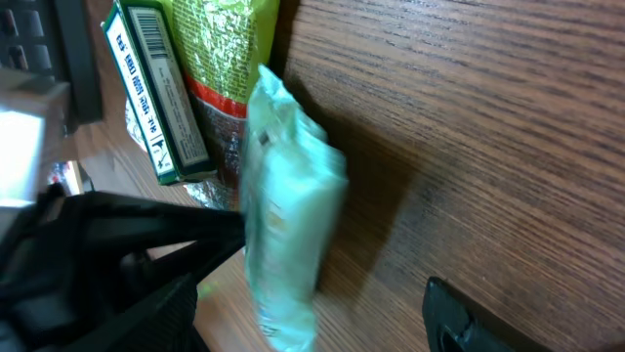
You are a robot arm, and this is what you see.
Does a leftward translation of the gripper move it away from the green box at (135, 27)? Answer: No.
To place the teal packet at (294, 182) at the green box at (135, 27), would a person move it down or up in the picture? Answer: Up.
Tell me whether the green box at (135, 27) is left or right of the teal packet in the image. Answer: Left.
